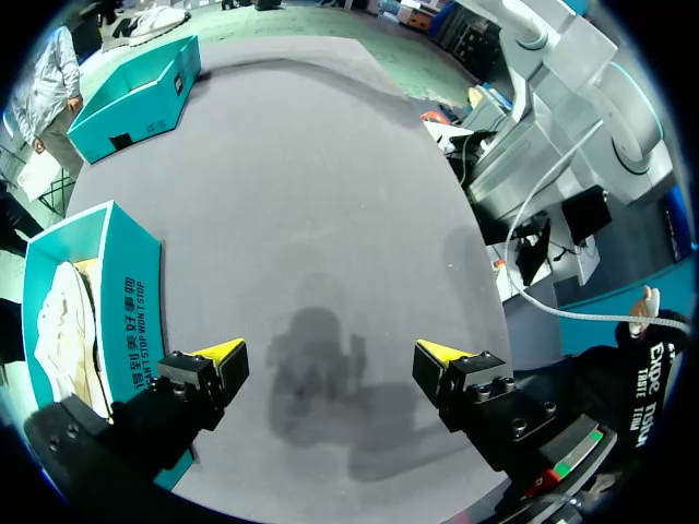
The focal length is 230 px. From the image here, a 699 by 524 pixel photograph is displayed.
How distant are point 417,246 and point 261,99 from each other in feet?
1.60

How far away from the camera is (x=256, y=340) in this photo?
29.2 centimetres

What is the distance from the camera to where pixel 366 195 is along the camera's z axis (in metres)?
0.40

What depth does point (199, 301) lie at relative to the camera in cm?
28.8

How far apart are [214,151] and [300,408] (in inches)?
18.63

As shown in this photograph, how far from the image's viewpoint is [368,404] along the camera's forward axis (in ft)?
0.97

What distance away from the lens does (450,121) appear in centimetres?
185.4

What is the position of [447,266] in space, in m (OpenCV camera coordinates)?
(0.192, 0.010, 0.392)

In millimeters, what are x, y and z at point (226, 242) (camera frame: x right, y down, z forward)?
(-177, -28, 323)

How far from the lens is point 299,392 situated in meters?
0.28

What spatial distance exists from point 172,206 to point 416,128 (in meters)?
0.58

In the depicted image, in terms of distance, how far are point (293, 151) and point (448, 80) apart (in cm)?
353.6

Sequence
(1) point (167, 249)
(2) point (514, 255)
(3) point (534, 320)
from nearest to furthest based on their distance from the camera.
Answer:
(1) point (167, 249) < (2) point (514, 255) < (3) point (534, 320)

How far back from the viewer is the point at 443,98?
2026 mm

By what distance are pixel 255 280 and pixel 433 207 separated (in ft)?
1.15

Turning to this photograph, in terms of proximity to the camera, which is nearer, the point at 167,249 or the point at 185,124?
the point at 167,249

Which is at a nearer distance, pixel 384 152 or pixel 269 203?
pixel 269 203

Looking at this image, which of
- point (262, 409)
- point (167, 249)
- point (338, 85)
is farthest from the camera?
point (338, 85)

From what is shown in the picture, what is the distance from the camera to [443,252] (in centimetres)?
39.9

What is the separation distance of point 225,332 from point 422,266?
328mm

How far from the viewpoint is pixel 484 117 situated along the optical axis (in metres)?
0.91

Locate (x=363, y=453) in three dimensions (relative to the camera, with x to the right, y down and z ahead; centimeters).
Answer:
(3.3, 29.9, 26.7)

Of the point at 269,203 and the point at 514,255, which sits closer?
the point at 269,203
